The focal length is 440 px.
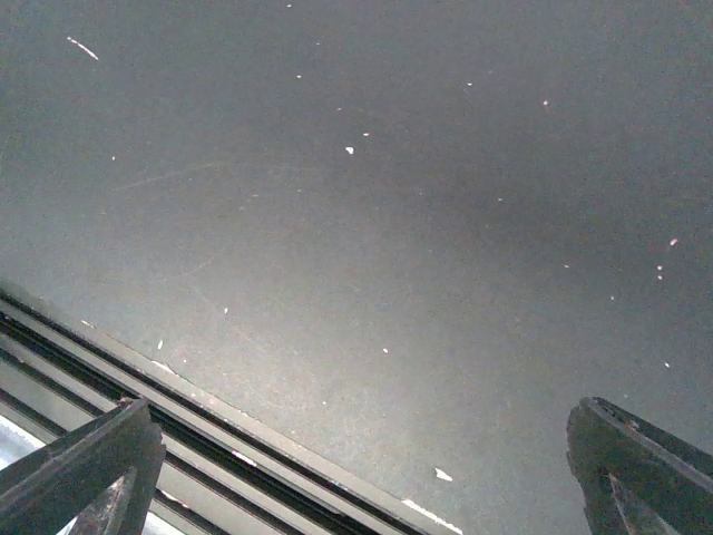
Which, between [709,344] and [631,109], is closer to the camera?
[709,344]

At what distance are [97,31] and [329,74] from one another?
228 mm

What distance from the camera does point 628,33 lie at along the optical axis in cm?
32.8

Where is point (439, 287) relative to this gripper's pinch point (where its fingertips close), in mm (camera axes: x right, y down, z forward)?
(63, -20, 232)

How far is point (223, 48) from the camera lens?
378 mm

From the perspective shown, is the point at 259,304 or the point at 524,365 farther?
the point at 259,304

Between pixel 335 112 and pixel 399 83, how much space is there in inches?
2.21

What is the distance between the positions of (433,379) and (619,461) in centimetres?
24.9

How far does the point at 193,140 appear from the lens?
1.220ft

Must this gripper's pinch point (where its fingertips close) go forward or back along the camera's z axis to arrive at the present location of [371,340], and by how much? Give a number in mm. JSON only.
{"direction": "forward", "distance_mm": 235}

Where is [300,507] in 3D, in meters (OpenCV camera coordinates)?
(-0.039, 0.180, 0.327)

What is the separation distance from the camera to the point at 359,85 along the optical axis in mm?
356

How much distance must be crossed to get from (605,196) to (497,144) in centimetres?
8.7

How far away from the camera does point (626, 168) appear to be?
0.317 meters

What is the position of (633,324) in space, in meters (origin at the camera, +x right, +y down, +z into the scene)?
(0.198, 0.039, 0.304)

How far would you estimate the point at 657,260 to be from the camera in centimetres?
30.7

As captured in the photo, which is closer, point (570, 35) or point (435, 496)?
point (435, 496)

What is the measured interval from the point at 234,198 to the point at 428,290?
17.4 cm

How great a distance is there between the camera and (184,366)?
0.350 m

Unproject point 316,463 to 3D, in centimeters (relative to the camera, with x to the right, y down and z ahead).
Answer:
(-2.6, 14.6, 32.7)

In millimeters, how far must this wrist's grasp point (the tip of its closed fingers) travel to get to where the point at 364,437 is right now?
245

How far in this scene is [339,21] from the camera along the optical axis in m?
0.365

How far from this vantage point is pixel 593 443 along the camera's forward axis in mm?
84

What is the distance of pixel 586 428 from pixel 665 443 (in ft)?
0.063

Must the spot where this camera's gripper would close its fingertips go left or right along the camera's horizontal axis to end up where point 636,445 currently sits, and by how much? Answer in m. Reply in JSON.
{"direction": "right", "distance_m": 0.044}
